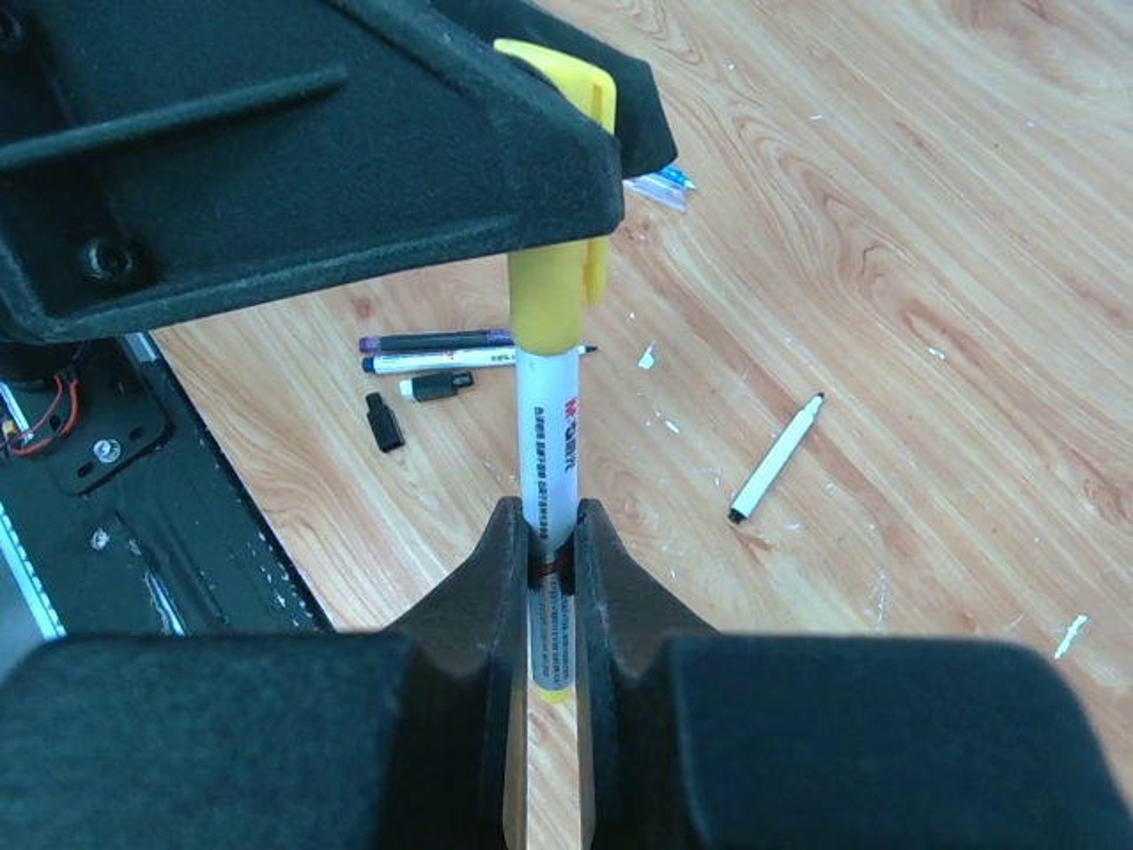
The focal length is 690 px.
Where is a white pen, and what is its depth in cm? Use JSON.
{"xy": [788, 441], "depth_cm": 36.5}
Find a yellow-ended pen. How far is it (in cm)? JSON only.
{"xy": [553, 278], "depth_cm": 9.5}
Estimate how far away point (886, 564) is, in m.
0.352
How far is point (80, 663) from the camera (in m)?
0.033
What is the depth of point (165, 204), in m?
0.092
